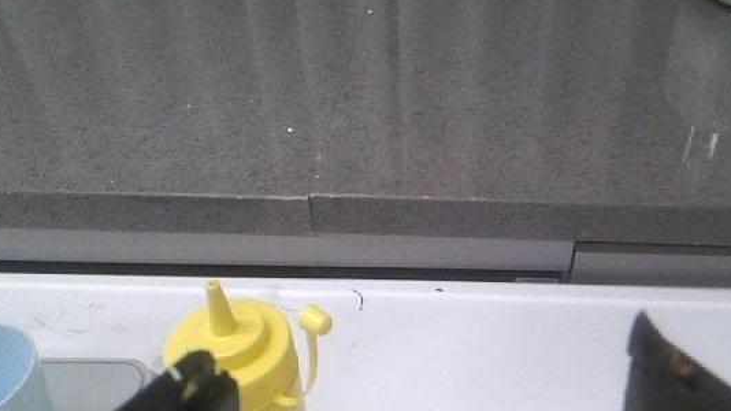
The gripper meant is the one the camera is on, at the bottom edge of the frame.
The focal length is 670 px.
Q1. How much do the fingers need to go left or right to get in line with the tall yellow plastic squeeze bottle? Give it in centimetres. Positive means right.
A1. -8.3

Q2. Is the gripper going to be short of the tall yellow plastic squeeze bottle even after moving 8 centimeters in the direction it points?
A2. Yes

